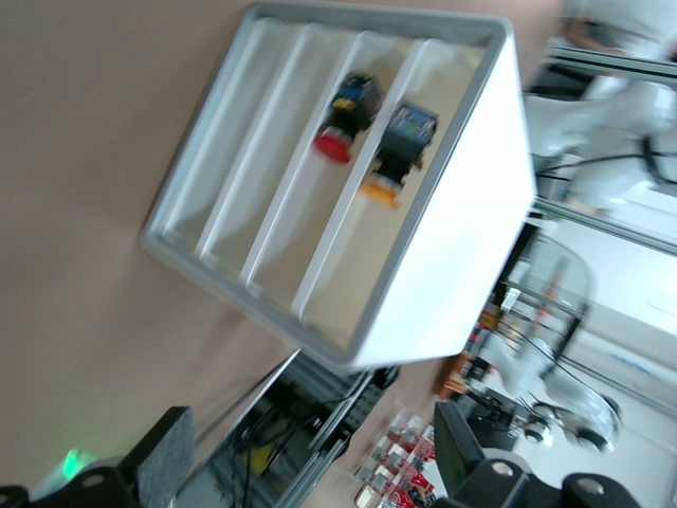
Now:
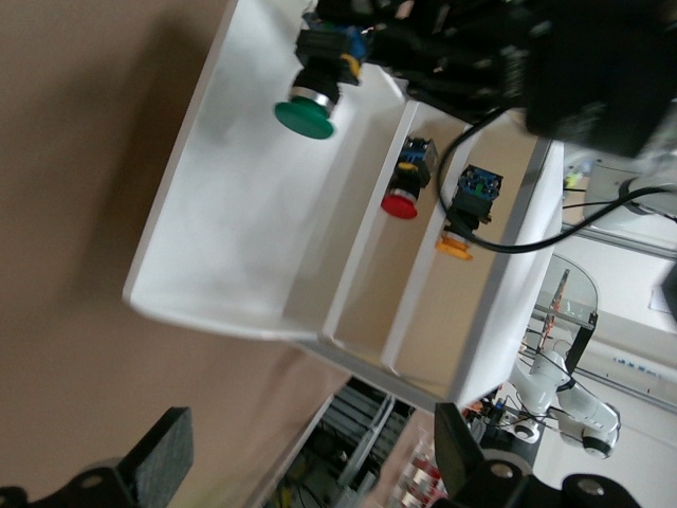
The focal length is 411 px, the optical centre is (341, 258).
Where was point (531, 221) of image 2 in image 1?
[466, 170]
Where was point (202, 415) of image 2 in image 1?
[134, 357]
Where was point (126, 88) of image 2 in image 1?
out of view
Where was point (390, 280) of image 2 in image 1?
[317, 227]
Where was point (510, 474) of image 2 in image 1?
on the gripper
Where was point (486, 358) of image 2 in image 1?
[404, 314]
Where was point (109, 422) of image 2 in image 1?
[18, 351]
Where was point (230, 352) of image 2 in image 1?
[166, 296]
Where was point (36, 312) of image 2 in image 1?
out of view
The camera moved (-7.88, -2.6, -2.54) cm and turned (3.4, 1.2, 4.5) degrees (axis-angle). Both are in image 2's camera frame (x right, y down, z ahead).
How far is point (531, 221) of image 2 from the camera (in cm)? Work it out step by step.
In image 1: (466, 170)
Lens distortion: small
Corrected for the turn = (466, 170) rotated by (-3.4, -1.2, -4.5) degrees = (449, 187)
Disparity in x = 449 - 531 = -82 px
Pixels from centre = 449 - 341 = 108 px
Depth = (focal length * move right - pixels from centre * move ahead) / disparity = (411 * (-7.88) - 108 * (-2.54)) / (-82) = (-3238.68 - (-274.32)) / (-82) = -2964.36 / (-82) = 36.2 cm
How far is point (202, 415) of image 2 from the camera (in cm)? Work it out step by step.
In image 1: (134, 357)
Lens distortion: small
Corrected for the turn = (134, 357) rotated by (-3.4, -1.2, -4.5) degrees = (129, 401)
Disparity in x = 129 - 202 = -73 px
Pixels from centre = 129 - 341 = -212 px
Depth = (focal length * move right - pixels from centre * move ahead) / disparity = (411 * (-7.88) - (-212) * (-2.54)) / (-73) = (-3238.68 - 538.48) / (-73) = -3777.16 / (-73) = 51.7 cm
